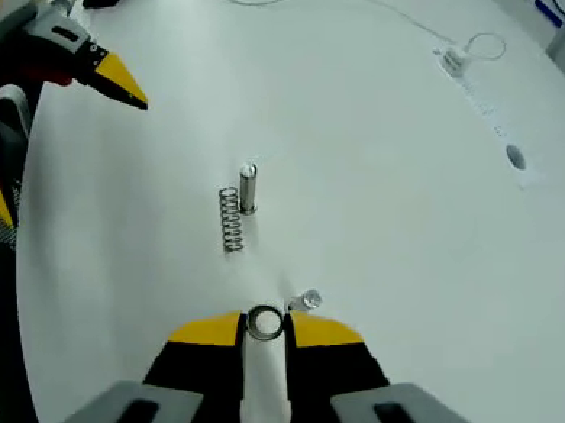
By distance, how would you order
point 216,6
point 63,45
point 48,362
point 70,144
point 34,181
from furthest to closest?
point 216,6
point 70,144
point 34,181
point 48,362
point 63,45

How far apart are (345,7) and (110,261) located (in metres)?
0.503

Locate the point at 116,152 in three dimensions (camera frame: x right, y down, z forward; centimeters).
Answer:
(-16.1, -5.3, 26.1)

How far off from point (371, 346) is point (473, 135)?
290 millimetres

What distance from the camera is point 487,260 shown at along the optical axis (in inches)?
10.29

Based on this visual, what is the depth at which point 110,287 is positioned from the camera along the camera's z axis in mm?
211

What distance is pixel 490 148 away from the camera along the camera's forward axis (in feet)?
1.077

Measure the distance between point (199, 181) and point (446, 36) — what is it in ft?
1.685

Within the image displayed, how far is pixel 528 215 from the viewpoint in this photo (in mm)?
293

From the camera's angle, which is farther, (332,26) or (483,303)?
(332,26)

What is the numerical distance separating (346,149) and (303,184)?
62mm

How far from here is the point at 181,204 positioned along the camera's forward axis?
24.9cm

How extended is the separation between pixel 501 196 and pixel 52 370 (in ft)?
1.589

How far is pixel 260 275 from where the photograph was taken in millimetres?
234

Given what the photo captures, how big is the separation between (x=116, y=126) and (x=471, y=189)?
0.390m

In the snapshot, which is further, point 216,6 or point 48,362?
point 216,6

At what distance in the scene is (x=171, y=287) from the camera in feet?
0.721

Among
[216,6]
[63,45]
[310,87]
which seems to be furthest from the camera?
[216,6]

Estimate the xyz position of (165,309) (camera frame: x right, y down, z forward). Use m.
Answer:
(-0.087, 0.077, 0.213)

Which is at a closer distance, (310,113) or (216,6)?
(310,113)

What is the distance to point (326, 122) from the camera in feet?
1.005

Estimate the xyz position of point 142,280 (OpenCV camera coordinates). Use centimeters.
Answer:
(-10.8, 5.7, 21.9)

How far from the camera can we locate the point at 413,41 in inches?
16.09
